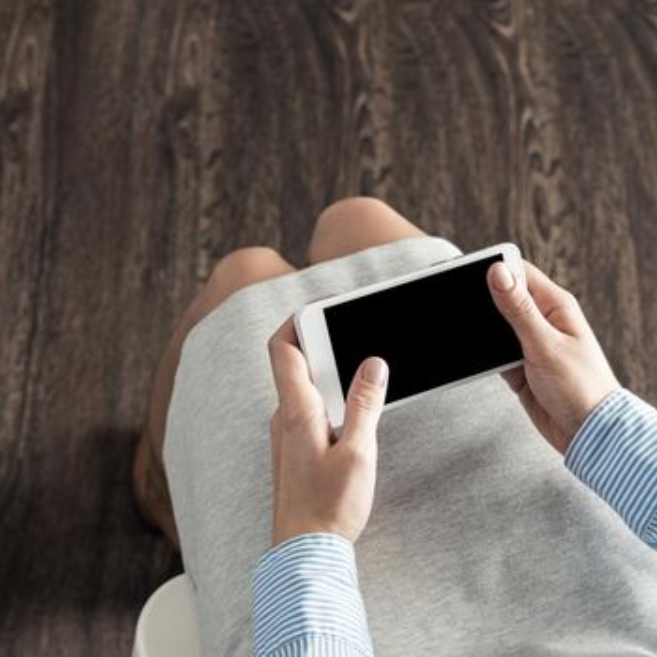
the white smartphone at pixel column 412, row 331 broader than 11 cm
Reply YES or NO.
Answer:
NO
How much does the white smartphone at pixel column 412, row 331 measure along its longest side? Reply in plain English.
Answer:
Somewhere around 14.0 cm.
